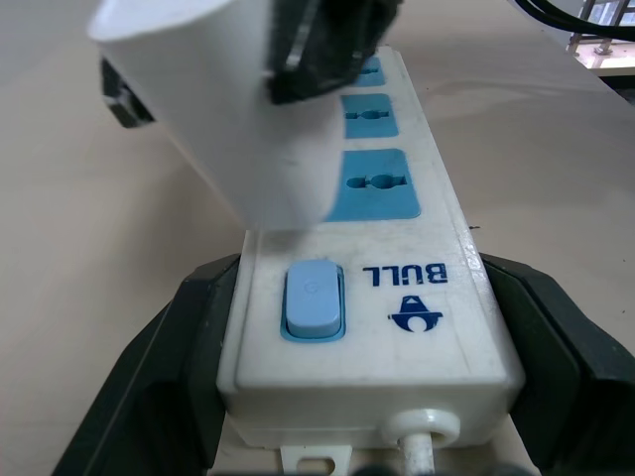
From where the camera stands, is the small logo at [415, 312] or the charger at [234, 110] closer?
The charger.

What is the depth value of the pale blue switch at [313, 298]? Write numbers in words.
Three inches.

